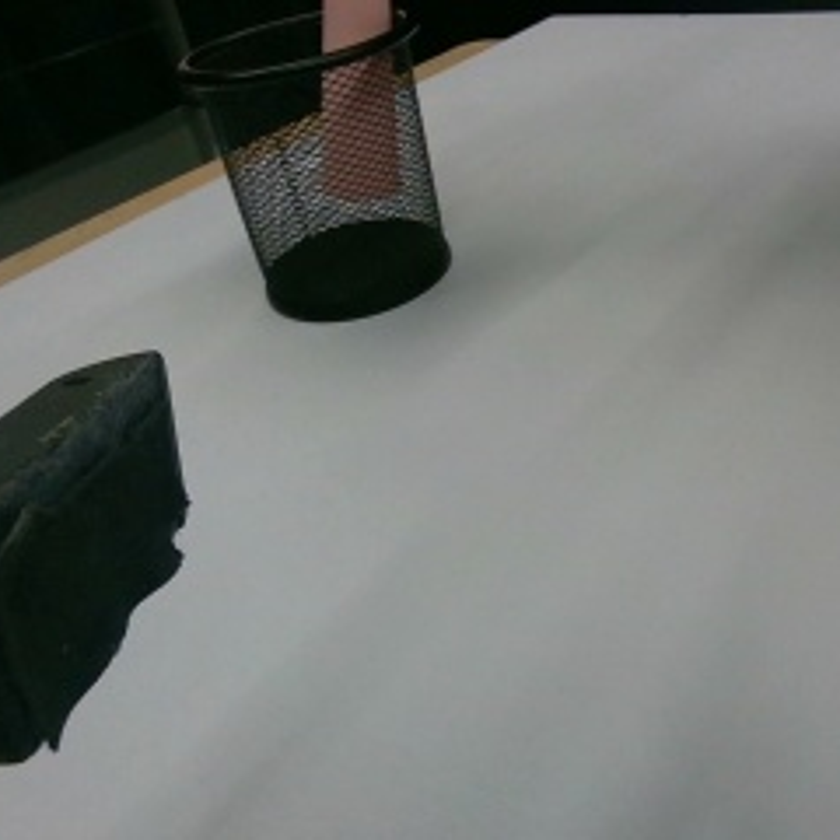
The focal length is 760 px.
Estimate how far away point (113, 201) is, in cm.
172.0
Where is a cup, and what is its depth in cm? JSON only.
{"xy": [309, 106], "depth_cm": 26.2}
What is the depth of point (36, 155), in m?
1.619
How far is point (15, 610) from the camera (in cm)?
6.5
